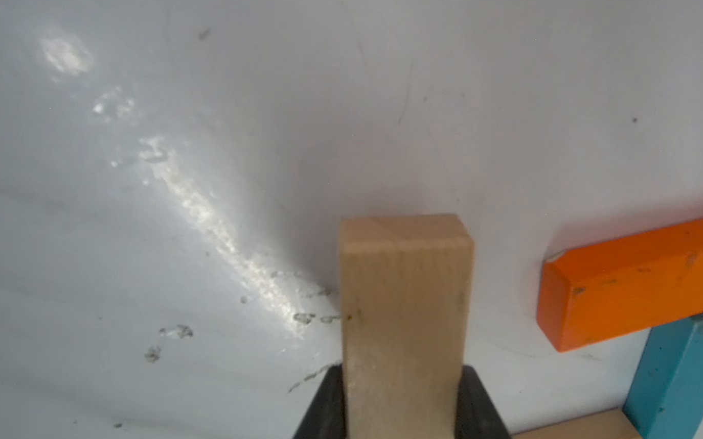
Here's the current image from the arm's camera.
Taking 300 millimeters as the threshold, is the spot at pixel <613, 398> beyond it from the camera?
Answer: nope
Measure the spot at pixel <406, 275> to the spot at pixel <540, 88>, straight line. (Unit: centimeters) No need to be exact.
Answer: 6 centimeters
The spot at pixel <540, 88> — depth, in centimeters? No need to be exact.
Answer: 8 centimeters
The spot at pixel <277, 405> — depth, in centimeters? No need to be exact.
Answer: 12 centimeters
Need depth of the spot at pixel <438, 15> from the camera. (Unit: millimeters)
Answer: 72 millimeters
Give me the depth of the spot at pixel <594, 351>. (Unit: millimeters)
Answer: 132 millimeters
